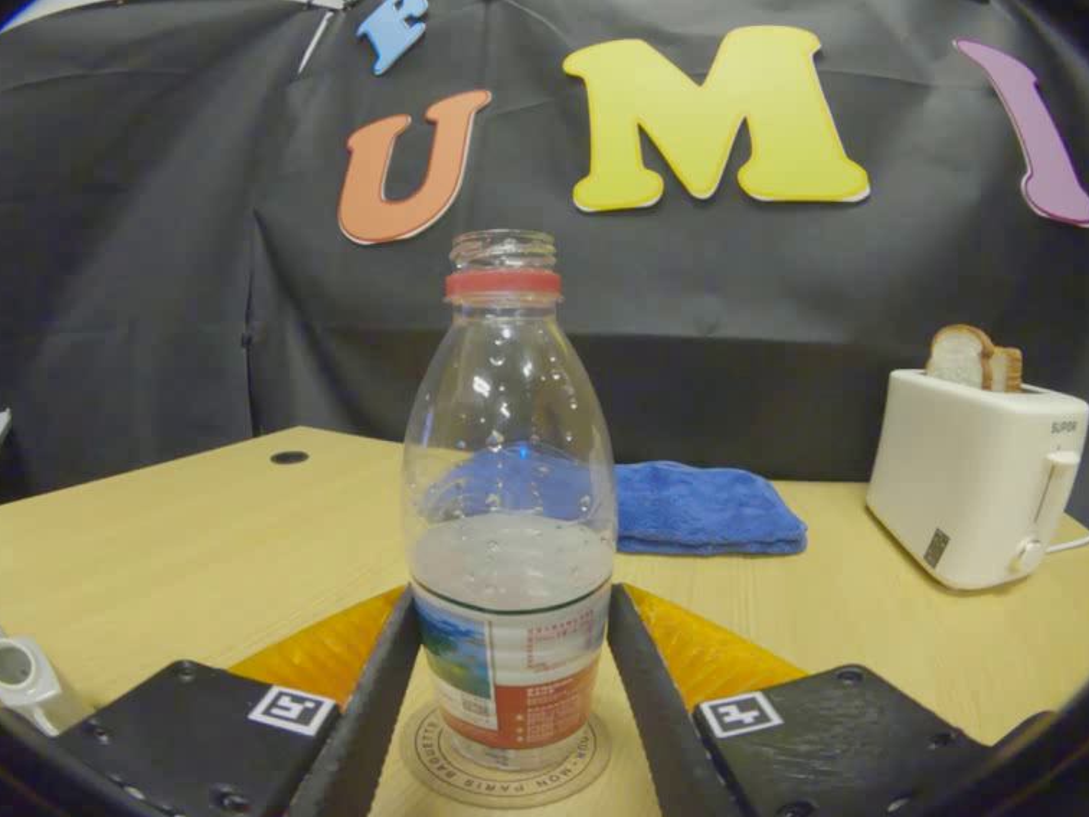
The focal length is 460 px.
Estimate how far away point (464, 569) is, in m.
0.10
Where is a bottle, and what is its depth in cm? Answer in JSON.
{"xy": [510, 470], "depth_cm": 10.2}
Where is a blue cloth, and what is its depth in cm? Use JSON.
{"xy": [689, 510], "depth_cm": 37.3}
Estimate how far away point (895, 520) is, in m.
0.29
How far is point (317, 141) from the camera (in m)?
0.77
